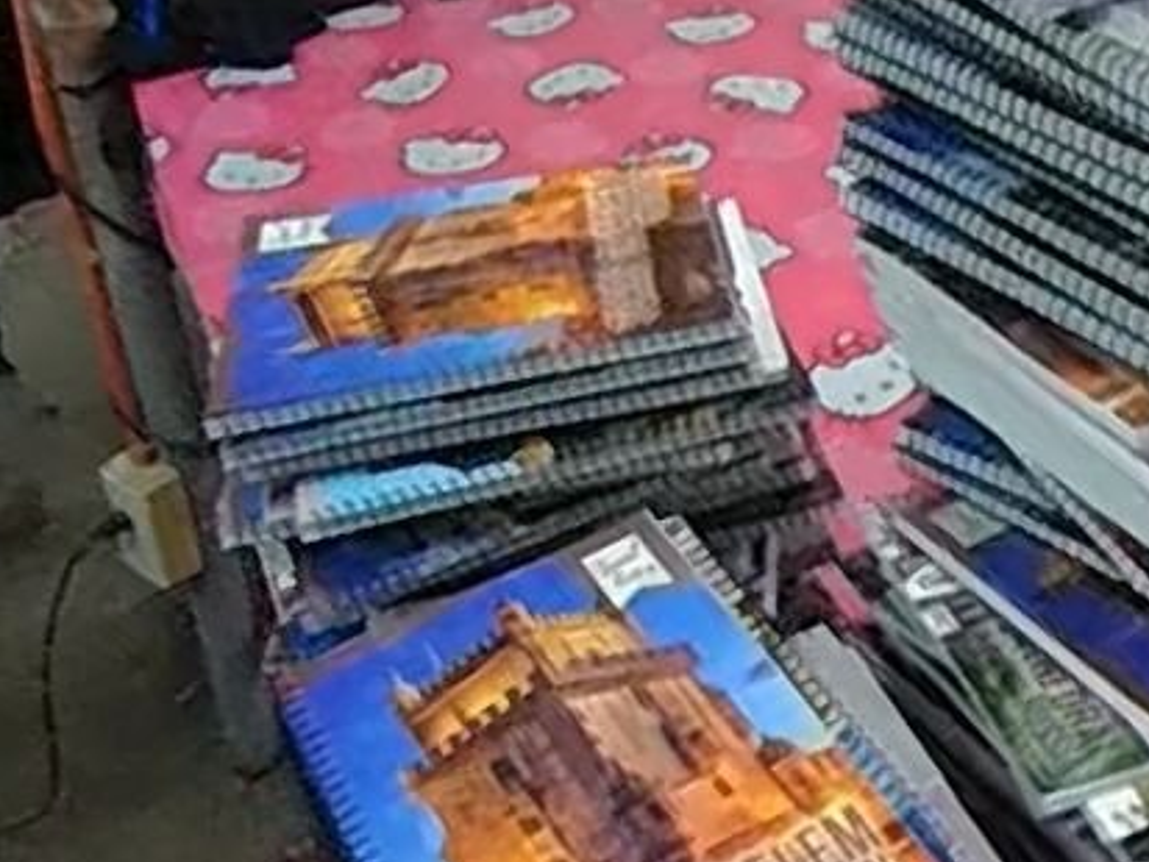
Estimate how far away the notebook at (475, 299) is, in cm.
66.4
